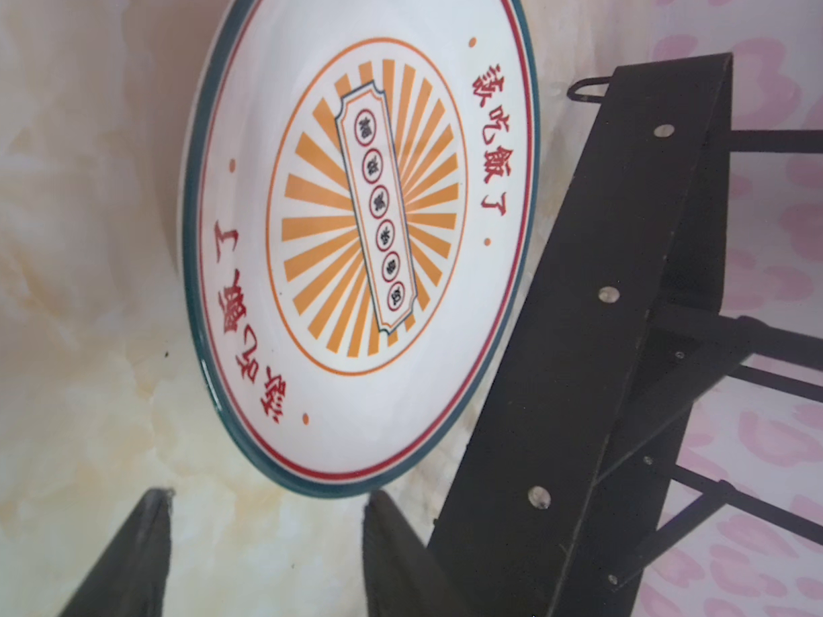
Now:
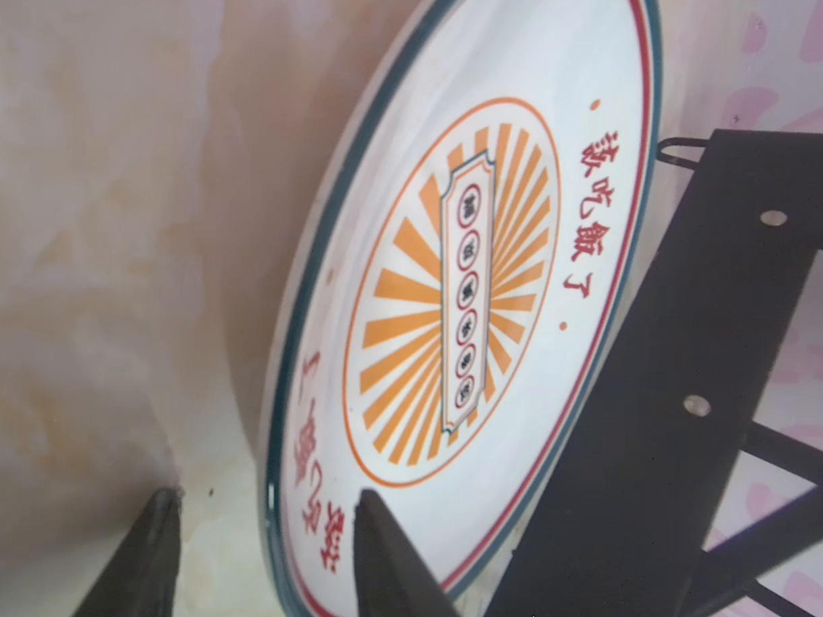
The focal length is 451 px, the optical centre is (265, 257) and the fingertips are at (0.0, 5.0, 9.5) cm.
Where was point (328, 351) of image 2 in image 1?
[246, 234]
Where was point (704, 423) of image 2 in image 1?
[615, 308]
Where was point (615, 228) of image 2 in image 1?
[518, 150]
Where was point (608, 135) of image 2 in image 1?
[492, 68]
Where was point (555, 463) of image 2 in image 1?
[495, 367]
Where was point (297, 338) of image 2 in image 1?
[195, 191]
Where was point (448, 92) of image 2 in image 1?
[321, 29]
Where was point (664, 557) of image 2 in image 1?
[588, 423]
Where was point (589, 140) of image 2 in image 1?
[476, 74]
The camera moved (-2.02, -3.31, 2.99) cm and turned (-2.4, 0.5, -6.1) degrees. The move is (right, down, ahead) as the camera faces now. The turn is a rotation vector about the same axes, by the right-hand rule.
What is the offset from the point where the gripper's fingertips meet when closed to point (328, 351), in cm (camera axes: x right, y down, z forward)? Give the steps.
Same point in image 1: (246, 234)
Lens distortion: small
Without the rotation = (246, 234) rotated by (2.4, -0.5, 6.1) degrees = (246, 213)
Parallax in y = 213 − 351 = -138 px
Pixels from centre = 213 − 257 = -44 px
Depth = (focal length × move down − pixels from centre × move ahead) ÷ parallax = (451 × (-3.31) − (-44) × 2.99) ÷ (-138) = (-1492.81 − (-131.56)) ÷ (-138) = -1361.25 ÷ (-138) = 9.9 cm
Right of the camera ≈ 1.4 cm
Down from the camera ≈ 1.9 cm
Offset = (right, down, depth) − fingertips = (1.4, 1.9, 9.9) − (0.0, 5.0, 9.5) = (1.4, -3.1, 0.4) cm
Would the fingertips close on that exact spot? no
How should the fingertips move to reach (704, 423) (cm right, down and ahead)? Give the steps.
Same point in image 1: (615, 308)
Lens distortion: small
Without the rotation = (615, 308) rotated by (2.4, -0.5, 6.1) degrees = (601, 325)
Parallax in x = 601 − 704 = -103 px
Pixels from centre = 601 − 265 = 336 px
Depth = (focal length × move right − pixels from centre × move ahead) ÷ parallax = (451 × (-2.02) − 336 × 2.99) ÷ (-103) = (-911.02 − 1004.64) ÷ (-103) = -1915.66 ÷ (-103) = 18.6 cm
Right of the camera ≈ 18.2 cm
Down from the camera ≈ 6.4 cm
Offset = (right, down, depth) − fingertips = (18.2, 6.4, 18.6) − (0.0, 5.0, 9.5) = (18.2, 1.4, 9.1) cm
Would the fingertips close on that exact spot? no
